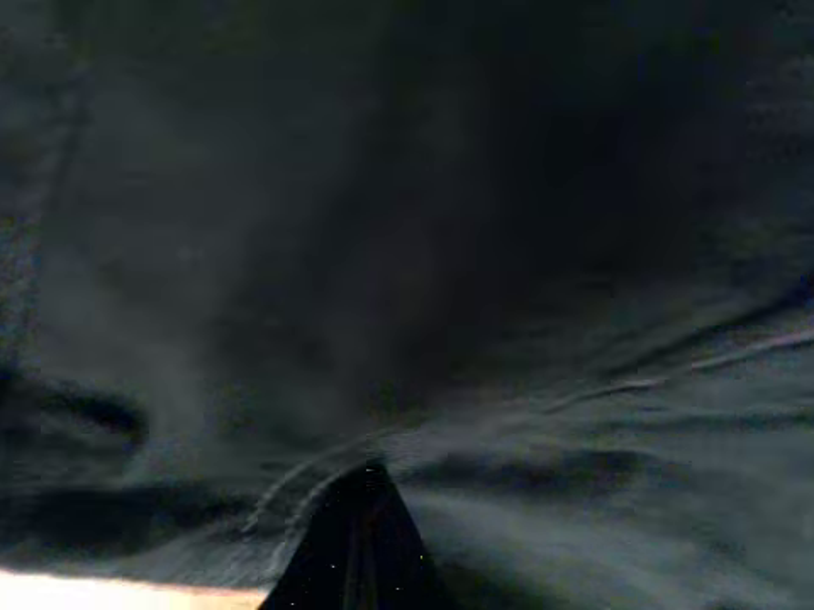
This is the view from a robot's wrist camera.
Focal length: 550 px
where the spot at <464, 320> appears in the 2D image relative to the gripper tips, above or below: Above
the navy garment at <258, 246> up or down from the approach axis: Up
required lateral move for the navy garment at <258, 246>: Left
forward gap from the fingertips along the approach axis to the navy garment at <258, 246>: 0.014 metres
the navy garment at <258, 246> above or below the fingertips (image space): Above
